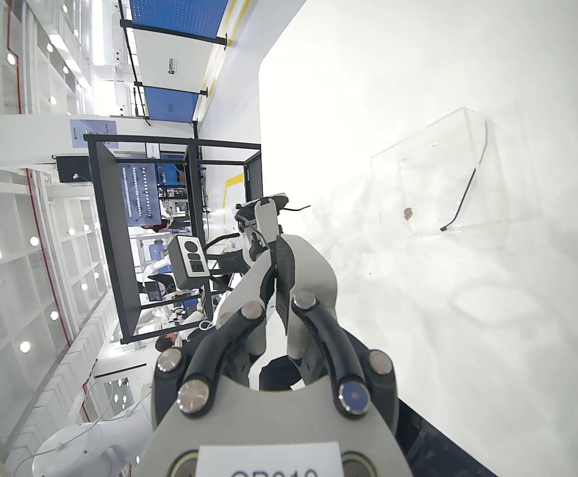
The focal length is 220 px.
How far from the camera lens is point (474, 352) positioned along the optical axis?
0.649 ft

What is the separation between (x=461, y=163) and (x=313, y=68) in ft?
1.013

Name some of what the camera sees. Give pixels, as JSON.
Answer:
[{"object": "spare black zip tie", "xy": [470, 181]}, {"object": "clear plastic box", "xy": [407, 149]}]

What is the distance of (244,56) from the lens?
2.006 metres

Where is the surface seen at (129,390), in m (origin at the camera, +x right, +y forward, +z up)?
(-3.102, 4.196, -3.016)

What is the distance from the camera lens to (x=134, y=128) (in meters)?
3.187

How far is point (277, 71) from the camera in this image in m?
0.478

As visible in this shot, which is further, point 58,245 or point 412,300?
point 58,245

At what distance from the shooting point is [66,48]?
331.0 centimetres

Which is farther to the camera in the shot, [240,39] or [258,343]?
[240,39]

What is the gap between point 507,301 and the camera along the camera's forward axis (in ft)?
0.562

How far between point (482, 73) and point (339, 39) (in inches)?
8.74

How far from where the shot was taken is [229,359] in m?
0.073

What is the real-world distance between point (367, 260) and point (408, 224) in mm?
82

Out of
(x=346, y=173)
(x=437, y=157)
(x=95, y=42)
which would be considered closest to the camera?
(x=437, y=157)

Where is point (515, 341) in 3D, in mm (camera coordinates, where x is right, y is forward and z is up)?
(195, 168, -85)

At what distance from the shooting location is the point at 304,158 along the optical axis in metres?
0.421

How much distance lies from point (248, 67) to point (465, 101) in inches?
92.98
